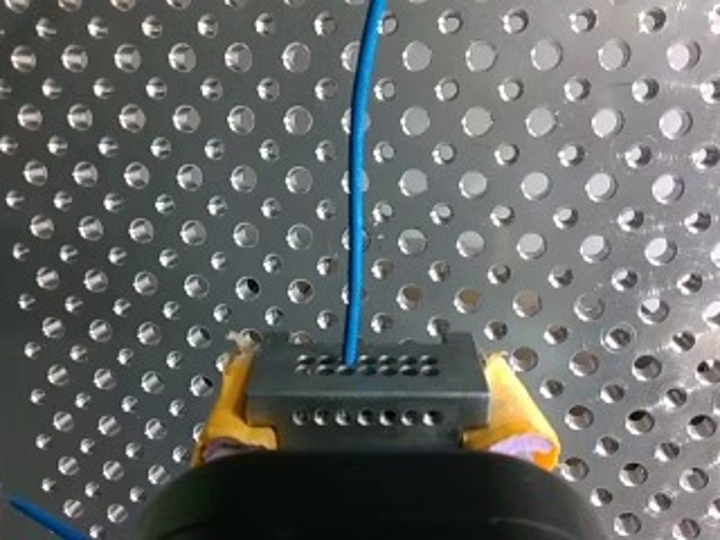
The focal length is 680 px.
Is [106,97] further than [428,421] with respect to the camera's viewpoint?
Yes

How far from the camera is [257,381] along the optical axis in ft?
0.39

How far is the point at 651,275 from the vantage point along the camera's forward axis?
22.4 cm

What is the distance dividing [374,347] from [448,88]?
0.406ft

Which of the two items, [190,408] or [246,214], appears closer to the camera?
[246,214]

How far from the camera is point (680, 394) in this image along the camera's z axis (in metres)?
0.23

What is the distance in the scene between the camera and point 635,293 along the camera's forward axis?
0.742 feet

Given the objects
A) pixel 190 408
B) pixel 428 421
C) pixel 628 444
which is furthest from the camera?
pixel 190 408

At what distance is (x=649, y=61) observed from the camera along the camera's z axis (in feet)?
0.69

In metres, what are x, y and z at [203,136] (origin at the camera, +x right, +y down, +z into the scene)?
(-0.055, -0.047, 0.238)

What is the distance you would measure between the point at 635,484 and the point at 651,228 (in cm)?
9.3

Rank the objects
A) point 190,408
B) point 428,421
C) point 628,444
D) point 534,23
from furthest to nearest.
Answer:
point 190,408, point 628,444, point 534,23, point 428,421

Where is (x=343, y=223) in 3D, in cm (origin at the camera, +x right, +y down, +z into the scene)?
(-0.6, -1.6, 23.7)

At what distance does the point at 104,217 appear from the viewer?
25.2 centimetres

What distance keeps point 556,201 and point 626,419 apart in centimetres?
8.1

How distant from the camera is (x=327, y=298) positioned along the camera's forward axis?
24.4 cm

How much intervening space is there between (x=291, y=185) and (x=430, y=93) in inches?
2.24

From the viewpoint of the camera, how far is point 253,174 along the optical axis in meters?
0.24

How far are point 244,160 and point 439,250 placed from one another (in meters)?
0.07

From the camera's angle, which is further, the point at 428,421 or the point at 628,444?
the point at 628,444

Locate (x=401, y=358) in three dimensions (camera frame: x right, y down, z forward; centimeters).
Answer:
(0.8, 1.6, 12.4)

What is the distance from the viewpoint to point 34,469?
28.3 centimetres

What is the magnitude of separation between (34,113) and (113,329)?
8.4 cm
